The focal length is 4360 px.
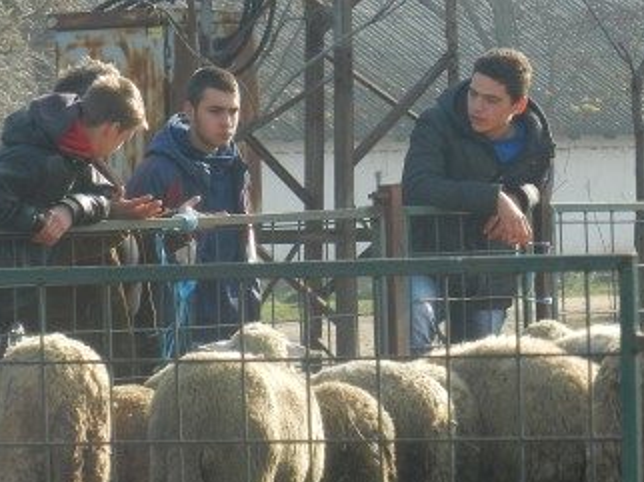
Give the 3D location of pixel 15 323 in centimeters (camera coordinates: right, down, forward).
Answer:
(-126, 34, 1786)

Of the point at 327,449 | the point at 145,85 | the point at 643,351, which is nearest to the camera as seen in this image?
the point at 643,351

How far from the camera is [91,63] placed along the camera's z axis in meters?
19.9

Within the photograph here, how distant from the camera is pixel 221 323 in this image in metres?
19.2

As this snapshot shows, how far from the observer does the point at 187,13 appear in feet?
89.7

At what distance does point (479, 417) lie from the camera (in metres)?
17.1

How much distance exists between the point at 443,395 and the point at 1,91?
57093mm

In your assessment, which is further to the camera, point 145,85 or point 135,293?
point 145,85

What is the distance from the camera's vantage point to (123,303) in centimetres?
1835

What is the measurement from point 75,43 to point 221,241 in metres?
7.37

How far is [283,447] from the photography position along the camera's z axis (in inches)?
581

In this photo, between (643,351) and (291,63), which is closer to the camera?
(643,351)

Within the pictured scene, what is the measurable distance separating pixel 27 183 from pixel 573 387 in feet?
8.38

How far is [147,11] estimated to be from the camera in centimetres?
2822

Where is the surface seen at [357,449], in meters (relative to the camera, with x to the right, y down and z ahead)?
(0.13, 0.77, 16.18)

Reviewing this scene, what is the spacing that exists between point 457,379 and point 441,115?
4.83 m

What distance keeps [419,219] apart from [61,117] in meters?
3.60

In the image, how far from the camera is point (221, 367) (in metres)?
15.0

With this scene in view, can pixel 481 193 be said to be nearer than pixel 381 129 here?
Yes

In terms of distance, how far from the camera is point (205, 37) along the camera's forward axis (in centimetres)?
2669

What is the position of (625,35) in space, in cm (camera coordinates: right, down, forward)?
(448, -305, 6444)

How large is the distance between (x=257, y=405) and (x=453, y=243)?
702cm

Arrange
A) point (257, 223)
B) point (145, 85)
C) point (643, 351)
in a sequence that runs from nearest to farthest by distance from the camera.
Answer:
point (643, 351) < point (257, 223) < point (145, 85)
